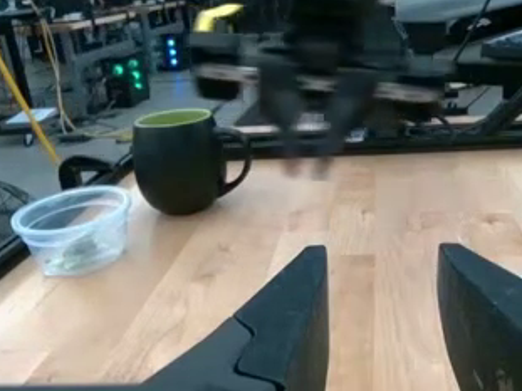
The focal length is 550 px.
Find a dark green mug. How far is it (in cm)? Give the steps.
Pixel: (180, 161)
Opposite edges: (185, 110), (199, 209)
Apparent size = sqrt((199 - 185)^2 + (209 - 110)^2) = 100 px
Real size ≈ 11.3 cm
Depth = focal length * real size / apparent size = 550 * 11.3 / 100 = 62.1 cm
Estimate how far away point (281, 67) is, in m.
0.37
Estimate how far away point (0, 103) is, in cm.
408.3
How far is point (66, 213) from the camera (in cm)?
55.6
